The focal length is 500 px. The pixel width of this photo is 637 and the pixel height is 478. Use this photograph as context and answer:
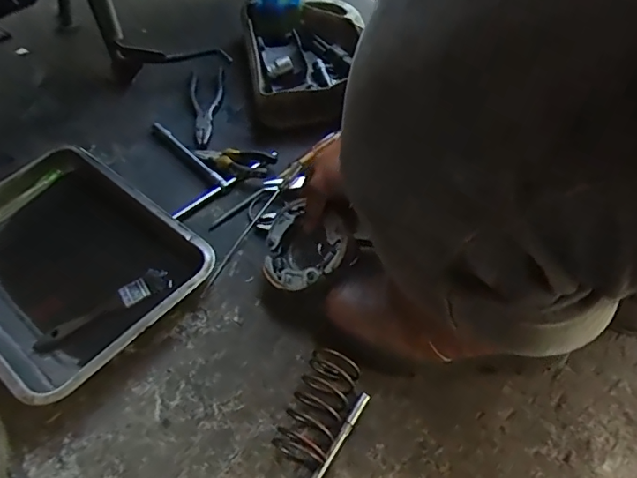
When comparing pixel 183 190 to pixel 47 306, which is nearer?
pixel 47 306

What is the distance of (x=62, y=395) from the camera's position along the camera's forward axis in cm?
52.5

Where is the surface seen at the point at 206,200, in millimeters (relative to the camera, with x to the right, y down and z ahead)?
(-165, -56, 732)

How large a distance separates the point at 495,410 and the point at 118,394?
16.79 inches

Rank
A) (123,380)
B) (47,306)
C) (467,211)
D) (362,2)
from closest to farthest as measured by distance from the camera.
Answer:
(467,211)
(123,380)
(47,306)
(362,2)

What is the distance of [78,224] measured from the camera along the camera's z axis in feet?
2.56

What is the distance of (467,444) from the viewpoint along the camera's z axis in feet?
1.73

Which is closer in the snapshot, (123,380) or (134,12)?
(123,380)

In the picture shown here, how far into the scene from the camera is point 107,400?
22.65 inches

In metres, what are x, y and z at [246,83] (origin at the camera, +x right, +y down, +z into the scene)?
(-0.126, -0.273, 0.877)

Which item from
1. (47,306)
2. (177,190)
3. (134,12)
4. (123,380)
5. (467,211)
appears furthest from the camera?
(134,12)

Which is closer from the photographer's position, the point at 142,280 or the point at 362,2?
the point at 142,280

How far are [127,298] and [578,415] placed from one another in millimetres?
542

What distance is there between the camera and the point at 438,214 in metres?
0.17

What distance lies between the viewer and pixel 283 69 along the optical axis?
842mm

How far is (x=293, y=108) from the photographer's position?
77.8 centimetres

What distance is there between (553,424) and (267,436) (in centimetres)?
30.7

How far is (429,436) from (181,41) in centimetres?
93.5

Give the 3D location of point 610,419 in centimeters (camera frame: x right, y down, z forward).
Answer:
(31.5, 19.5, 53.8)

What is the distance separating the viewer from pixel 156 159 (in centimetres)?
76.9

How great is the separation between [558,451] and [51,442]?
0.54 meters

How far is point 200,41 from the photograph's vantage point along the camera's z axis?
1148 millimetres

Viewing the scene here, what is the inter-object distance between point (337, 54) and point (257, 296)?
48.9 cm
